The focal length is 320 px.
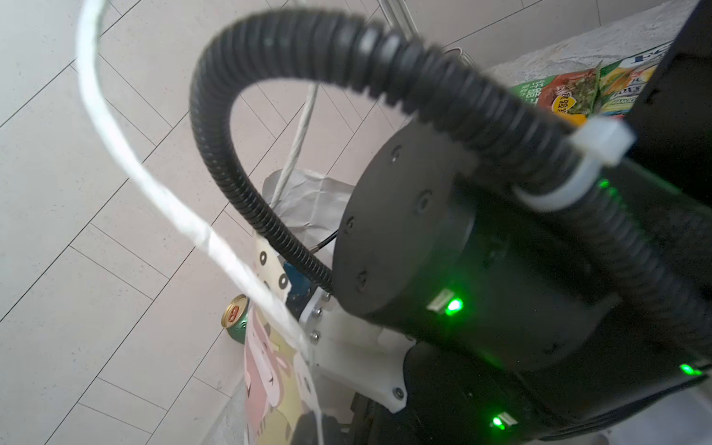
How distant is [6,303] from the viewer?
1.075 feet

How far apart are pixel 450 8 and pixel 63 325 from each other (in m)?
0.866

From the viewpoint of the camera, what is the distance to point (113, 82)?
40.9 cm

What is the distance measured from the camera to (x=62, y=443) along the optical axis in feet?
1.182

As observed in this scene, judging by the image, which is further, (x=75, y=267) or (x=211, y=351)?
(x=211, y=351)

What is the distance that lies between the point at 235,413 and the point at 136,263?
0.879ft

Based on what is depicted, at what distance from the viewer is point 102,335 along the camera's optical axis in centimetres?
39.5

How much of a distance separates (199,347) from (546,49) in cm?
76.5

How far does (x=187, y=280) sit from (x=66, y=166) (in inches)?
8.58

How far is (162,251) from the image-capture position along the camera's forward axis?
450 mm

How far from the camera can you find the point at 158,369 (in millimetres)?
443

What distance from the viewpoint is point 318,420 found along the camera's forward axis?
8.3 centimetres

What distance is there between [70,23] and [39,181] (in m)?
0.195

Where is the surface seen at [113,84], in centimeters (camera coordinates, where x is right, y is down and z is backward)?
(-33.8, -17.9, -40.8)

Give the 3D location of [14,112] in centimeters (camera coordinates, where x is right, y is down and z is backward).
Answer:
(-41.5, -12.7, -33.8)

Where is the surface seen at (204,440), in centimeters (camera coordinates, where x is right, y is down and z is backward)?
(-25.2, 33.9, -47.0)

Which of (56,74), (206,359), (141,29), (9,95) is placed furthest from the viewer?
(206,359)

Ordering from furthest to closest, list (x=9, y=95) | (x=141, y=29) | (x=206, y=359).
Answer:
(x=206, y=359), (x=141, y=29), (x=9, y=95)

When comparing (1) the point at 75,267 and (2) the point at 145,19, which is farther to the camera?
(2) the point at 145,19

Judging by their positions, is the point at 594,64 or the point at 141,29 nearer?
the point at 141,29

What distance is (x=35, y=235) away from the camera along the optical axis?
348 mm

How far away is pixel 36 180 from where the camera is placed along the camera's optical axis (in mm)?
351

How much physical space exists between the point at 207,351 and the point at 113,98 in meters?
0.388
